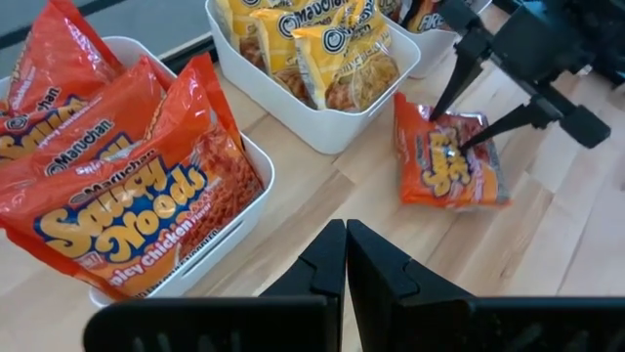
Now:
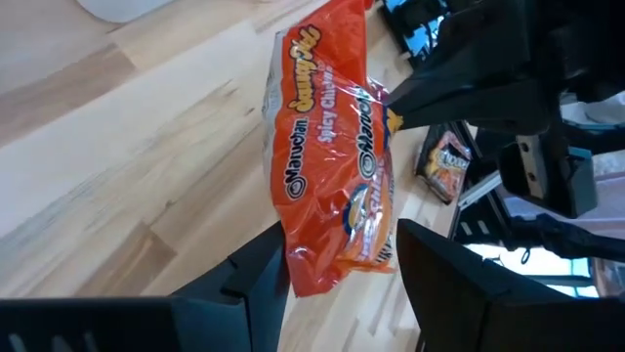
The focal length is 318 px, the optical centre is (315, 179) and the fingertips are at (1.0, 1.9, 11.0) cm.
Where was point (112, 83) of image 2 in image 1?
[340, 200]
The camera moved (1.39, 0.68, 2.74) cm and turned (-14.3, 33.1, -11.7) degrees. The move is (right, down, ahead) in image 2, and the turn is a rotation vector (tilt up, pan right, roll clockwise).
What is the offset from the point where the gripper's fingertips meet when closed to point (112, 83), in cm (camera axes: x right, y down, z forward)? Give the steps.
Match in image 1: (340, 200)
Lens distortion: small, but there's too little parallax to triangulate reliably
Estimated depth ≈ 25.2 cm
Right of the camera ≈ -16.3 cm
Down from the camera ≈ -7.7 cm
Offset = (right, down, depth) - fingertips = (-16.3, -7.7, 25.2) - (1.0, 1.9, 11.0) = (-17.3, -9.6, 14.2) cm
Between the fingers? no
